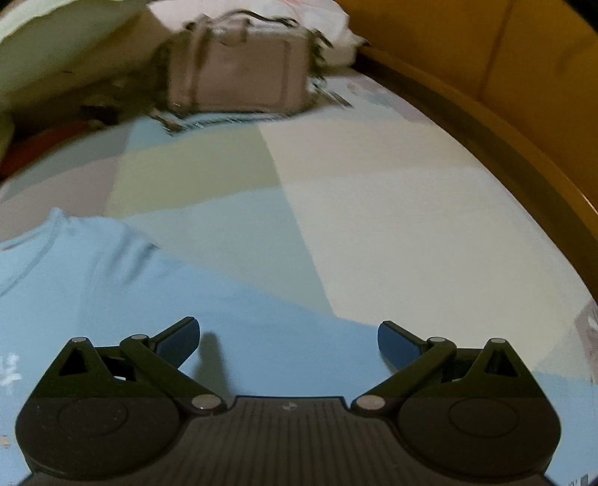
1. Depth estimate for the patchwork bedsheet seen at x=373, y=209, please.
The patchwork bedsheet seen at x=373, y=209 sits about 233 millimeters away.
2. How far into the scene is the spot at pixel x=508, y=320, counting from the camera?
Roughly 165 millimeters from the viewpoint.
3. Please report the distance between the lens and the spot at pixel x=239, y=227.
Roughly 213 millimeters.
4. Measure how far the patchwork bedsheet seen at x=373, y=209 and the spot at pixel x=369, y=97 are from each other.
Approximately 316 millimeters.
